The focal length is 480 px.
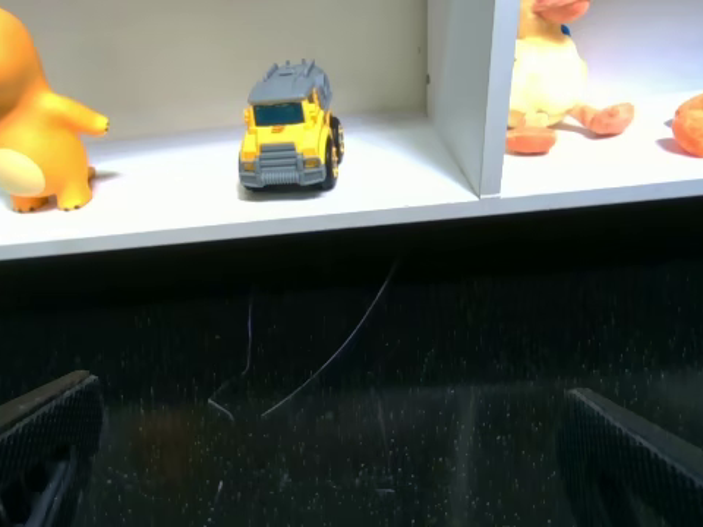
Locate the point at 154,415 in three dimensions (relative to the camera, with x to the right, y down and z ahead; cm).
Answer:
(-12.3, 9.4, 28.4)

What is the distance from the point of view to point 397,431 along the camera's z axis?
267 millimetres

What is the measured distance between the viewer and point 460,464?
0.248 m

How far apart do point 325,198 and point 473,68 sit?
0.381 ft

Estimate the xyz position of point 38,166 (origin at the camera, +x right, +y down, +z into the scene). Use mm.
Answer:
(-209, -65, 297)

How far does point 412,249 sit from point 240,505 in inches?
9.98

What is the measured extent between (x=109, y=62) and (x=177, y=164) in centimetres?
13.2

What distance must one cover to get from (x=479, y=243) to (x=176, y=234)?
0.255 m

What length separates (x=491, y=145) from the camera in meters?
0.275

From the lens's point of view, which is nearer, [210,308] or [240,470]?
[240,470]

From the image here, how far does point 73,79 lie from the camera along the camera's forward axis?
0.417 m

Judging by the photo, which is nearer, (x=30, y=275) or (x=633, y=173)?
(x=633, y=173)

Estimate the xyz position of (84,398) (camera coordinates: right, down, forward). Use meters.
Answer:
(-0.053, 0.027, 0.089)

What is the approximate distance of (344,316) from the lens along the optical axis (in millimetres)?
351

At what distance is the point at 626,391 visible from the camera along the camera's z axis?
0.281m

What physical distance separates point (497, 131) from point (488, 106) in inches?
0.58

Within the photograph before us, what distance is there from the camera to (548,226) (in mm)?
436

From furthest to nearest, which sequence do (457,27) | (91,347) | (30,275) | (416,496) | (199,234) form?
(30,275) → (91,347) → (457,27) → (199,234) → (416,496)

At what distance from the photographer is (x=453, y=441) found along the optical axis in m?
0.259

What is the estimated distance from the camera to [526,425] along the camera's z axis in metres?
0.266

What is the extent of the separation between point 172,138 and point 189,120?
2.6 centimetres

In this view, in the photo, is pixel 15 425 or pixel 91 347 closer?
pixel 15 425

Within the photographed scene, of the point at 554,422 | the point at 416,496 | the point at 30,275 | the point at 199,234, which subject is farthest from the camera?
the point at 30,275
